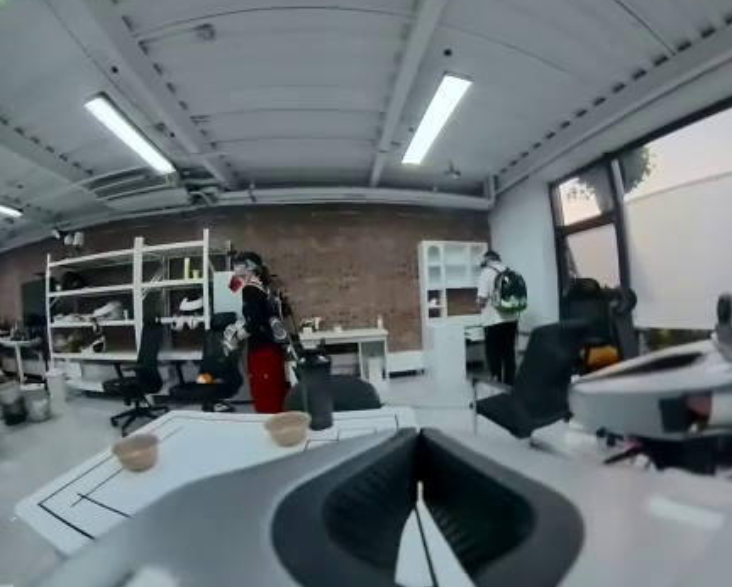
- Check whether the distance from the camera to the dark bottle at (319, 396) is below 1 m.
- yes
- Between the spot at pixel (556, 197) and the spot at pixel (615, 223), which is nearer the lens?
- the spot at pixel (615, 223)
- For this image, determine the depth of the spot at pixel (515, 338).
- 2.55 m
- What's the distance from my viewpoint to the spot at pixel (441, 258)?
- 3.32 m
- Of the two, the spot at pixel (317, 85) and the spot at pixel (185, 273), which is closest to the camera?
- the spot at pixel (317, 85)
